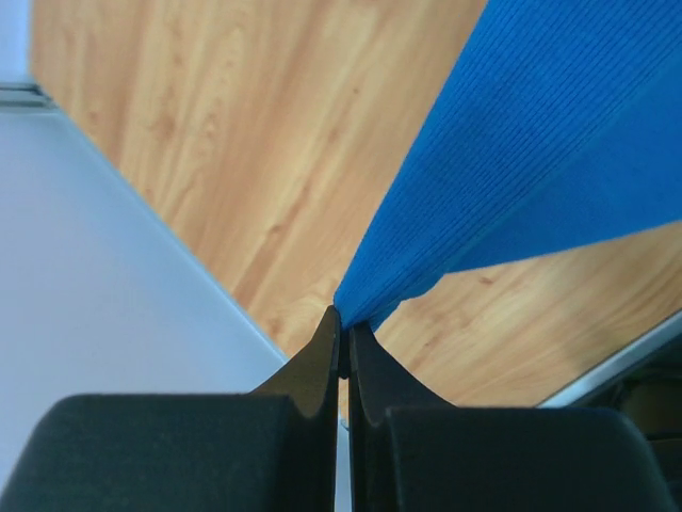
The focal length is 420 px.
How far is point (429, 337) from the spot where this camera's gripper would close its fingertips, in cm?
20.4

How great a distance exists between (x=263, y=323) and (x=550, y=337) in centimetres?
28.0

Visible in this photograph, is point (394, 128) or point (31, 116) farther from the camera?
point (31, 116)

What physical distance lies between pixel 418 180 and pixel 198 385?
37.6 centimetres

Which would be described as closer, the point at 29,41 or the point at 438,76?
the point at 438,76

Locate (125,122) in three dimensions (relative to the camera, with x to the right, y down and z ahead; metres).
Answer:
(-0.255, -0.157, 0.471)

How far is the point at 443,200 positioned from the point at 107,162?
56.3 cm

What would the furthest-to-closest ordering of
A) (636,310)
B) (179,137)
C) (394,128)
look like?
1. (179,137)
2. (394,128)
3. (636,310)

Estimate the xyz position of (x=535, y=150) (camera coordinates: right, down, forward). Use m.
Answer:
(0.062, -0.036, 0.137)

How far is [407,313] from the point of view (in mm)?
340

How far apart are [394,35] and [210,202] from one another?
0.817ft

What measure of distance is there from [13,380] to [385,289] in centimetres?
38.8

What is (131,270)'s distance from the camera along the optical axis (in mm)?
486

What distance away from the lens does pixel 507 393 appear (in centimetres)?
31.3

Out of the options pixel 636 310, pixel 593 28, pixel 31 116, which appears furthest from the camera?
pixel 31 116

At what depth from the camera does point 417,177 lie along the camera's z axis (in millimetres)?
143

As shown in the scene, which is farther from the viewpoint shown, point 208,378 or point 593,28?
point 208,378

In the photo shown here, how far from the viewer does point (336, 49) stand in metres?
0.306

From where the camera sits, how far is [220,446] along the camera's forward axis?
0.030 m

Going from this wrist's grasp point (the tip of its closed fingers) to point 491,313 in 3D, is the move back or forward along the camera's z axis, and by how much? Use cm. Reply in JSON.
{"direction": "forward", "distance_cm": 15.2}

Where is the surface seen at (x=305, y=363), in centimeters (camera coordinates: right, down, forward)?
(-1.0, 2.3, 9.2)

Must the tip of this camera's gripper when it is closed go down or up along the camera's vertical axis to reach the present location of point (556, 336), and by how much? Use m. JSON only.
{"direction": "down", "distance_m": 0.032}

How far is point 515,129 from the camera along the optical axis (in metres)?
0.135

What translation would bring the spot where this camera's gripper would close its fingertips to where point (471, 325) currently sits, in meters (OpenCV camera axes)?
(0.094, 0.030, 0.164)

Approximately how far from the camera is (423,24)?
0.878ft

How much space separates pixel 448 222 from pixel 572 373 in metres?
0.205

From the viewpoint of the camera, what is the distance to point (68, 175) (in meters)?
0.539
